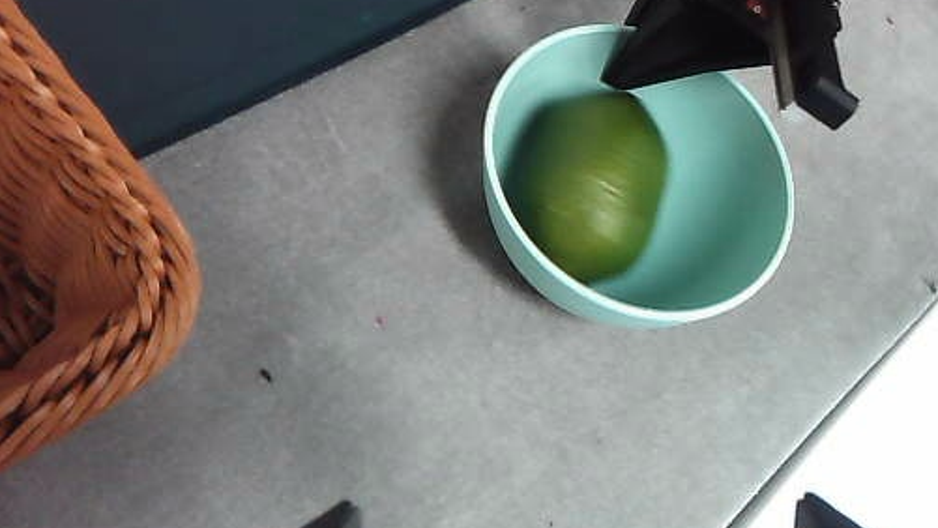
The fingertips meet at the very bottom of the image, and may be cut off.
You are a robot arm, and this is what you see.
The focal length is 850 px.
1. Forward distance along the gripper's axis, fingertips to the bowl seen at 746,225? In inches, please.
8.5 in
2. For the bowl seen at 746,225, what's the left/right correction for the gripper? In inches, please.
2.5 in right
